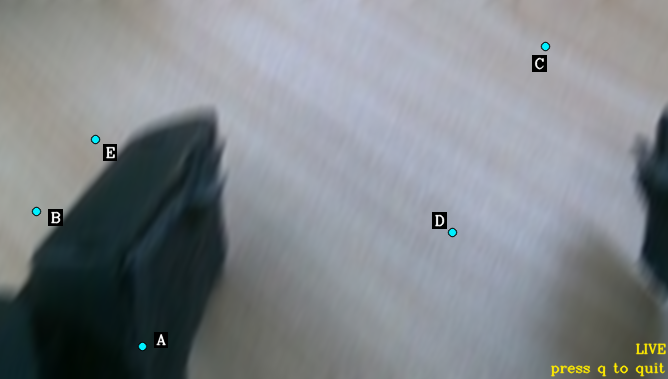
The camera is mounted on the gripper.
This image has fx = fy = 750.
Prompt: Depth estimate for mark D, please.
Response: About 11.1 cm.

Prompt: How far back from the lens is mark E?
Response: About 11.7 cm.

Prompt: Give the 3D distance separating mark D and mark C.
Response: About 3.9 cm.

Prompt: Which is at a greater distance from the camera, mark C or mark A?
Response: Mark C.

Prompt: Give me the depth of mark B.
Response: About 11.2 cm.

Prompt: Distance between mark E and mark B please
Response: About 1.4 cm.

